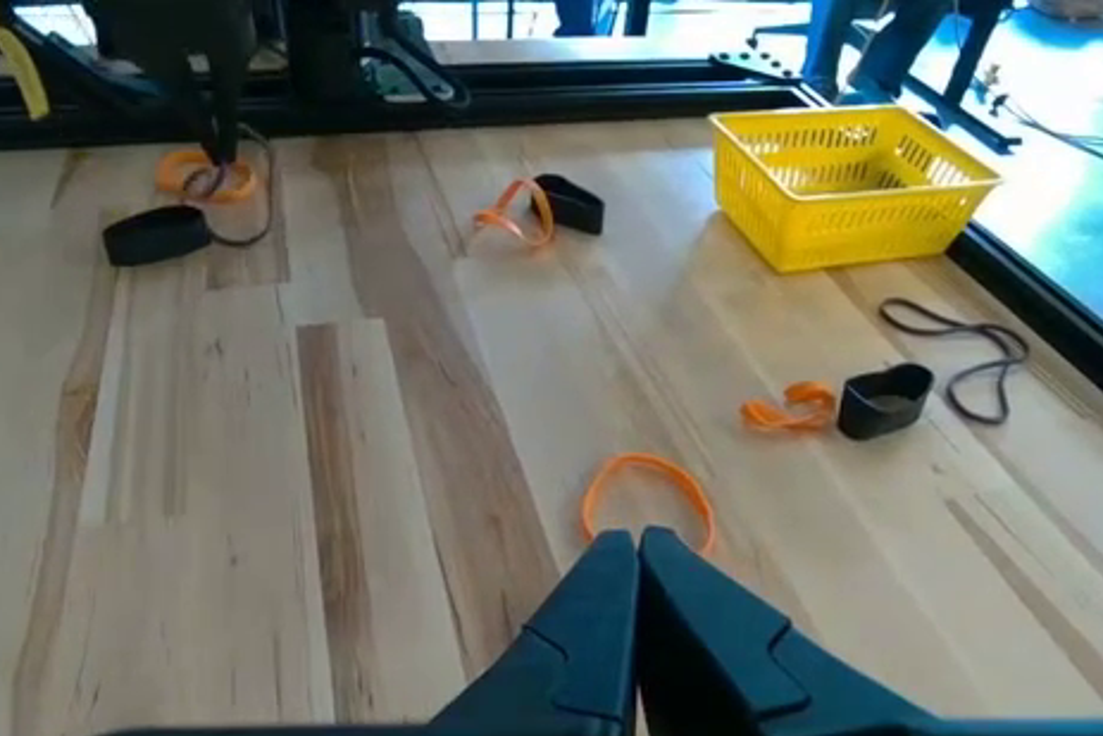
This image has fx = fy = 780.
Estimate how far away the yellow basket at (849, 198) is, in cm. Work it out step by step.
True size ≈ 16.7 cm
Edges: (718, 195), (996, 177)
Size in pixels = √((996 - 718)² + (195 - 177)²) = 279 px
Depth = focal length · true size / size in pixels = 780 · 16.7 / 279 = 46.7 cm
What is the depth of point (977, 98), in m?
3.098
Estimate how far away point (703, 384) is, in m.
0.388
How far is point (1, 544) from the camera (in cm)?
28.6
